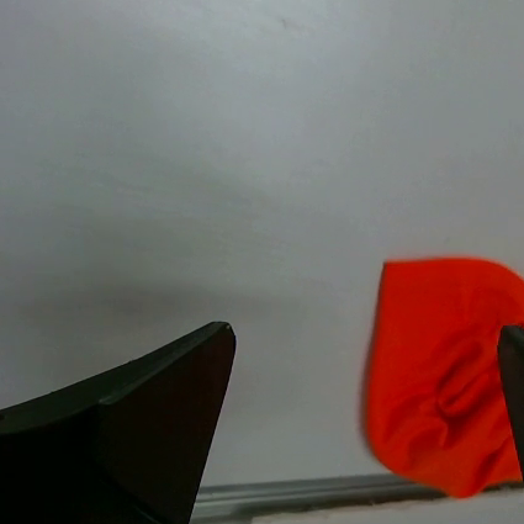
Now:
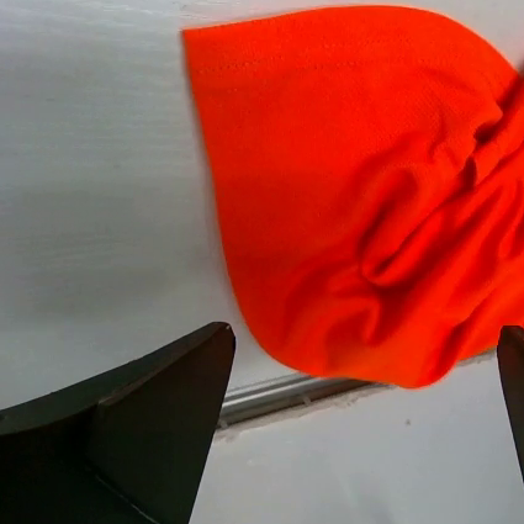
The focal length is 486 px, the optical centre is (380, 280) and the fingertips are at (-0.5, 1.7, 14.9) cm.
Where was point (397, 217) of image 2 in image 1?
[464, 370]
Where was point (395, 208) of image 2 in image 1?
[464, 365]
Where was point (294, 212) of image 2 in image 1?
[408, 359]
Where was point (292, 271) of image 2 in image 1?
[399, 395]
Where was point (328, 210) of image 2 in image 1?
[426, 360]
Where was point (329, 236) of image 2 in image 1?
[423, 376]
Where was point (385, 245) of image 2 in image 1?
[454, 387]
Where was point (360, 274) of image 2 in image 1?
[437, 404]
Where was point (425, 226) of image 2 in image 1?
[480, 378]
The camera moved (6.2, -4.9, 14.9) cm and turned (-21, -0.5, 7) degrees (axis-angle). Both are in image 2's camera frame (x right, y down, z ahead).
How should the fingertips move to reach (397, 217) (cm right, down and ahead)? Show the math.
Match in image 1: (464, 370)
Lens distortion: small
Without the rotation = (464, 370) rotated by (21, 0.5, -7) degrees = (468, 179)
Disparity in x = 468 − 397 = 71 px
Pixels from centre = 468 − 380 = 88 px
Depth = (focal length × move right − pixels from centre × move ahead) / disparity = (486 × 6.2 − 88 × 14.9) / 71 = (3013.2 − 1311.2) / 71 = 1702 / 71 = 24.0 cm
Right of the camera = (x − centre x) × depth / focal length = (397 − 380) × 24.0 / 486 = 0.8 cm
Down from the camera = (y − centre y) × depth / focal length = (217 − 280) × 24.0 / 486 = -3.1 cm
From the fingertips = (right, down, depth) − fingertips = (0.8, -3.1, 24.0) − (-0.5, 1.7, 14.9) = (1.3, -4.8, 9.1) cm
Between the fingers? no
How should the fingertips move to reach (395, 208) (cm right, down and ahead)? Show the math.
Match in image 1: (464, 365)
Lens distortion: small
Without the rotation = (464, 365) rotated by (21, 0.5, -7) degrees = (468, 174)
Disparity in x = 468 − 395 = 73 px
Pixels from centre = 468 − 380 = 88 px
Depth = (focal length × move right − pixels from centre × move ahead) / disparity = (486 × 6.2 − 88 × 14.9) / 73 = (3013.2 − 1311.2) / 73 = 1702 / 73 = 23.3 cm
Right of the camera = (x − centre x) × depth / focal length = (395 − 380) × 23.3 / 486 = 0.7 cm
Down from the camera = (y − centre y) × depth / focal length = (208 − 280) × 23.3 / 486 = -3.5 cm
From the fingertips = (right, down, depth) − fingertips = (0.7, -3.5, 23.3) − (-0.5, 1.7, 14.9) = (1.2, -5.2, 8.4) cm
Between the fingers? no
